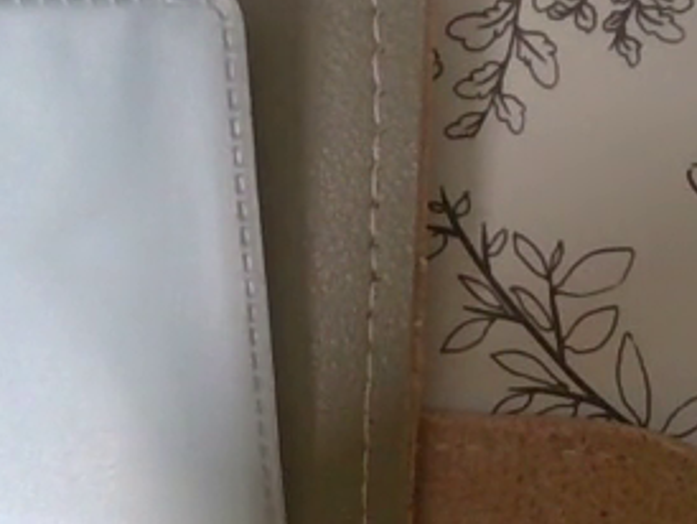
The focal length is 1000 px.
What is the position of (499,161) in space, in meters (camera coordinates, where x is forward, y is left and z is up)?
(0.082, -0.012, 0.008)

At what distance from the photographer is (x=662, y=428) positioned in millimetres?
82

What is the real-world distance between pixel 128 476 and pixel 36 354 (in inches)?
0.54

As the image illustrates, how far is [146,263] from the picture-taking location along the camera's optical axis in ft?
0.28

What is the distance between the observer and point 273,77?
0.267 feet

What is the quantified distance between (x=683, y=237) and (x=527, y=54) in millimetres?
19

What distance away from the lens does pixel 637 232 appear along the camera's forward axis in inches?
3.16

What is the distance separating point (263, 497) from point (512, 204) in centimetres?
3.4

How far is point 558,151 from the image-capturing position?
0.265 ft

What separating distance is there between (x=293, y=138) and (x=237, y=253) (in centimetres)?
1.1

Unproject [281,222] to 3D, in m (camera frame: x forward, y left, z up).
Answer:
(0.083, 0.006, 0.003)

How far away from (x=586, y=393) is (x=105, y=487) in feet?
0.14

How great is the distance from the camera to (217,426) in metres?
0.09

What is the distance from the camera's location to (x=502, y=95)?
0.266ft

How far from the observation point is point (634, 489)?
0.08 m

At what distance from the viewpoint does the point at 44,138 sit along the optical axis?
0.277ft

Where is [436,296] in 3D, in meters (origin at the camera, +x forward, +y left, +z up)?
(0.085, -0.008, -0.003)
